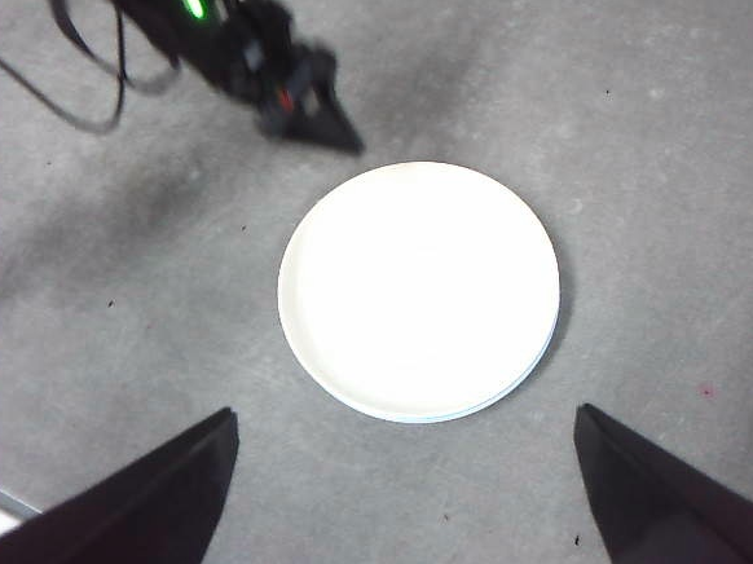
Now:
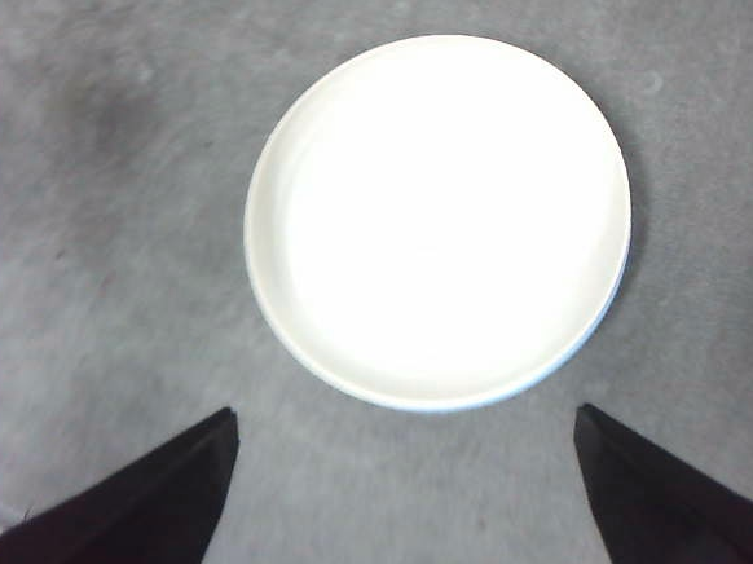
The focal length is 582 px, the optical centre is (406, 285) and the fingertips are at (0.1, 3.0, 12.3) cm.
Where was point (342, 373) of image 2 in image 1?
[345, 396]
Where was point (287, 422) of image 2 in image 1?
[294, 439]
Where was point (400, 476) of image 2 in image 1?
[384, 480]
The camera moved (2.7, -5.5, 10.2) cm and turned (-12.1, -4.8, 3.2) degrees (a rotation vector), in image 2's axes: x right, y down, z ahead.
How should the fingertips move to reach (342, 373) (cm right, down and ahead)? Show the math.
In image 1: (345, 396)
Lens distortion: small
With the camera's turn undone = (345, 396) rotated by (12.1, 4.8, -3.2) degrees = (398, 273)
Shift in y = 273 - 373 = -100 px
Pixels from centre = 273 - 285 = -12 px
Depth = (focal length · move down - pixels from centre · move ahead) / shift = (582 · (-5.5) - (-12) · 10.2) / (-100) = (-3201 - (-122.4)) / (-100) = -3078.6 / (-100) = 30.8 cm
Right of the camera = (x - centre x) · depth / focal length = (342 - 406) · 30.8 / 582 = -3.4 cm
Down from the camera = (y - centre y) · depth / focal length = (373 - 285) · 30.8 / 582 = 4.7 cm
From the fingertips = (right, down, depth) - fingertips = (-3.4, 4.7, 30.8) - (0.1, 3.0, 12.3) = (-3.5, 1.7, 18.5) cm
Between the fingers? no
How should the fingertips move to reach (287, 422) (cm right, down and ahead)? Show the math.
In image 1: (294, 439)
Lens distortion: small
With the camera's turn undone = (294, 439) rotated by (12.1, 4.8, -3.2) degrees = (352, 316)
Shift in y = 316 - 422 = -106 px
Pixels from centre = 316 - 285 = 31 px
Depth = (focal length · move down - pixels from centre · move ahead) / shift = (582 · (-5.5) - 31 · 10.2) / (-106) = (-3201 - 316.2) / (-106) = -3517.2 / (-106) = 33.2 cm
Right of the camera = (x - centre x) · depth / focal length = (287 - 406) · 33.2 / 582 = -6.8 cm
Down from the camera = (y - centre y) · depth / focal length = (422 - 285) · 33.2 / 582 = 7.8 cm
From the fingertips = (right, down, depth) - fingertips = (-6.8, 7.8, 33.2) - (0.1, 3.0, 12.3) = (-6.9, 4.8, 20.9) cm
Between the fingers? no
